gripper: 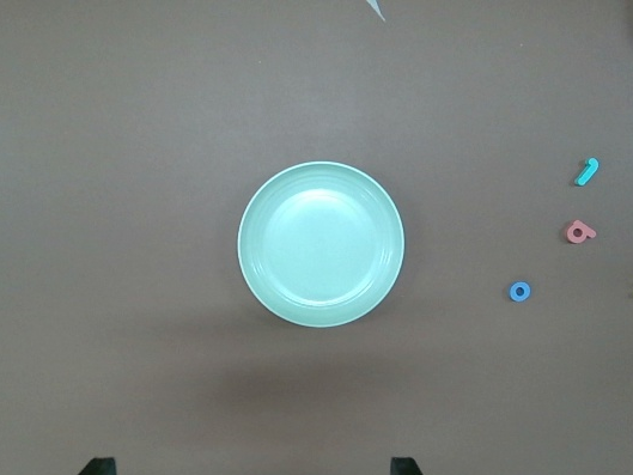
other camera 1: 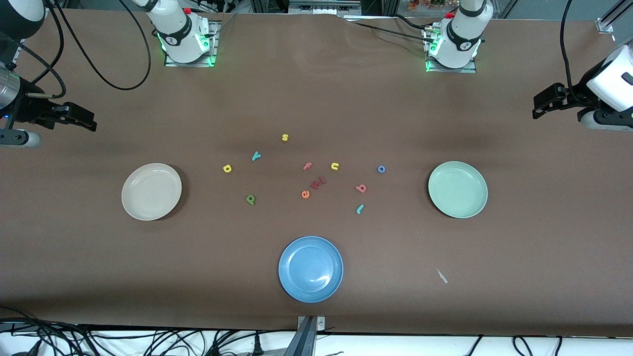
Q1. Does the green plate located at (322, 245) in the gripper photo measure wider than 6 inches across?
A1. Yes.

